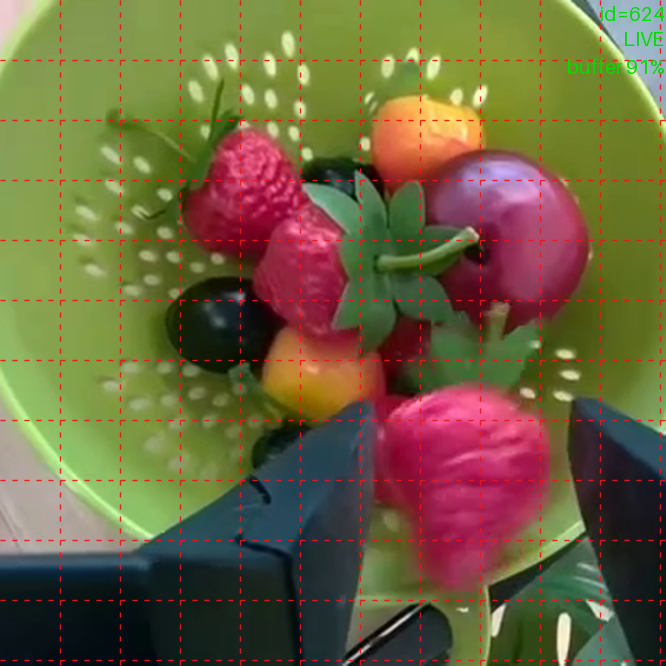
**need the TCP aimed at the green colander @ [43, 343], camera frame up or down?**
up

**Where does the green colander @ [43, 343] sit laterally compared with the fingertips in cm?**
left: 8.3

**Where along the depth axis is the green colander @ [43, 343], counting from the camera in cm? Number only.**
11.4

